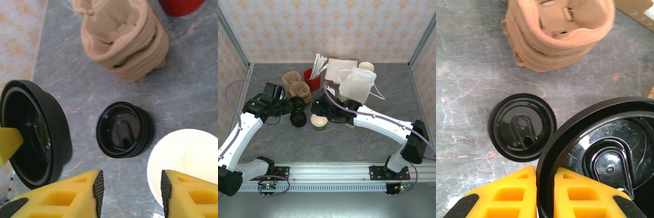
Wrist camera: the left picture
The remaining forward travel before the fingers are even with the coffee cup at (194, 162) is 6 in.
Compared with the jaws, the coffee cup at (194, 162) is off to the right.
